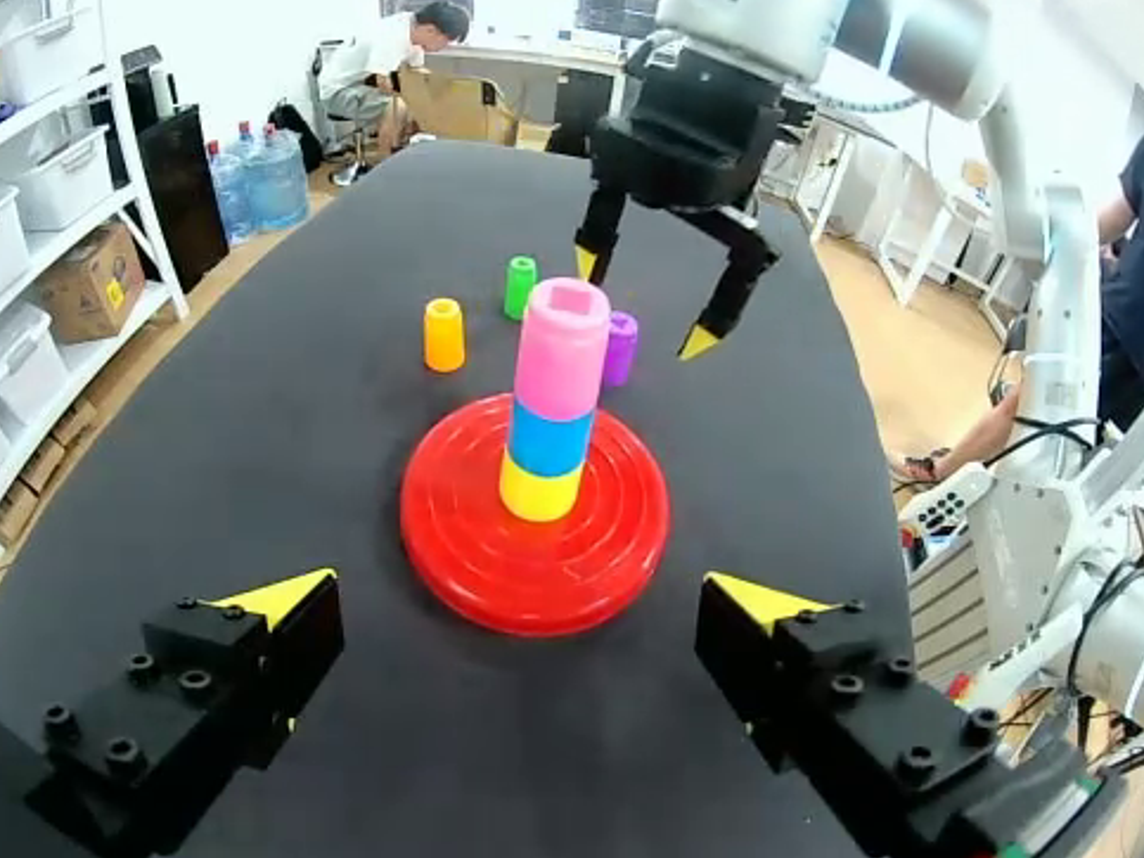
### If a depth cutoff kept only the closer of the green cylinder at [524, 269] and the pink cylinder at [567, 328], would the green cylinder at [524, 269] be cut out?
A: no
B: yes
B

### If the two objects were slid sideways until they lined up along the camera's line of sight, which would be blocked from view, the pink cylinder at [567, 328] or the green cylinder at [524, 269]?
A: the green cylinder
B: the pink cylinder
A

